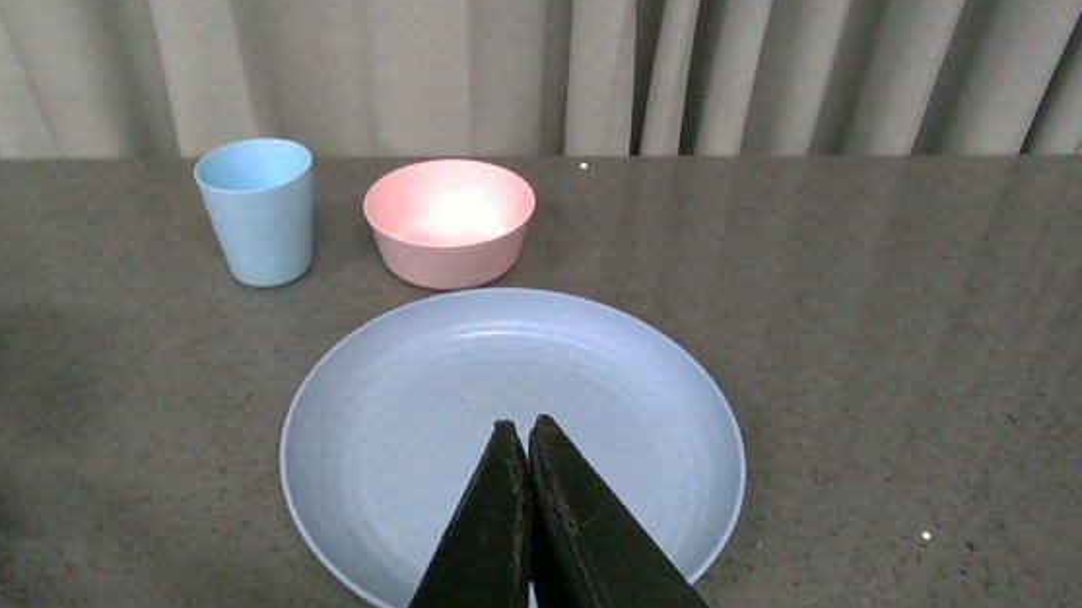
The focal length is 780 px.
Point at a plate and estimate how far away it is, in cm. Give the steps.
Location: (389, 422)
Endpoints: (280, 470), (735, 418)
Size in the image = √((735 − 280)² + (470 − 418)²) = 458 px
Real size ≈ 22.2 cm
Depth = focal length × real size ÷ size in the image = 780 × 22.2 ÷ 458 = 37.8 cm
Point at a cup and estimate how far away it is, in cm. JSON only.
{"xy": [247, 222], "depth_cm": 49.0}
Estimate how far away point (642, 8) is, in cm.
63.3
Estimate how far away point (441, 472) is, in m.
0.385
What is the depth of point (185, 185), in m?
0.654
